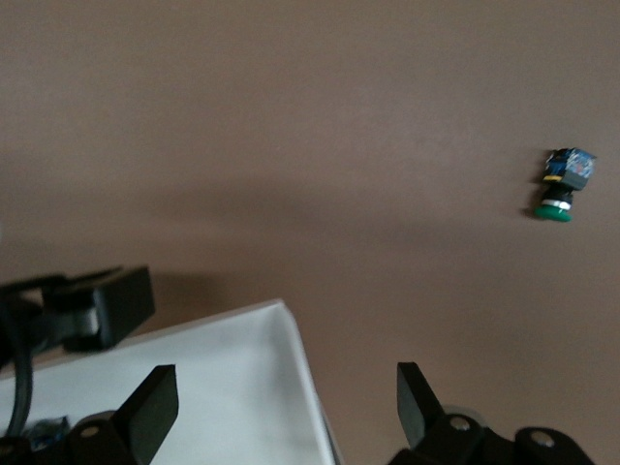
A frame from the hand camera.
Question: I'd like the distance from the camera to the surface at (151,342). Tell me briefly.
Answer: 23.6 cm or so.

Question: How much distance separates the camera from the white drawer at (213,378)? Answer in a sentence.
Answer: The white drawer at (213,378) sits about 25.2 cm away.

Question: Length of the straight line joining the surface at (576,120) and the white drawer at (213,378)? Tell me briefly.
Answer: About 47.1 cm.

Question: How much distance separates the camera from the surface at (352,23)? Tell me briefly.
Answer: About 36.3 cm.

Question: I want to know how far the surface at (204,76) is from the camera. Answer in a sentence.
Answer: The depth is 34.7 cm.

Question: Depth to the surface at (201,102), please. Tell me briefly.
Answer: Roughly 35.1 cm.

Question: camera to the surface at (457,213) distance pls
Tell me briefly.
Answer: Depth: 42.2 cm.

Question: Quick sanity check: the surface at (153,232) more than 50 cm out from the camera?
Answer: no

